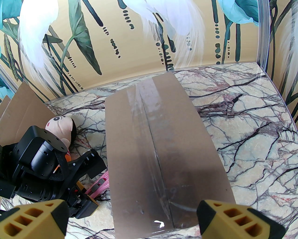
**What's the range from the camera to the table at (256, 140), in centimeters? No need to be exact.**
28 cm, roughly.

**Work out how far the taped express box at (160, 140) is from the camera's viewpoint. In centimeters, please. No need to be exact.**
That's 19 cm.

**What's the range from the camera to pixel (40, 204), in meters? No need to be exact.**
Estimated at 0.07 m.

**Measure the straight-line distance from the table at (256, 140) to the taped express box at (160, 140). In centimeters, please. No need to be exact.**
Around 28 cm, point to point.

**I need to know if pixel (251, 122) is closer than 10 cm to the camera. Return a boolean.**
False

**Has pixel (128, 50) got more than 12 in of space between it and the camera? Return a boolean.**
True

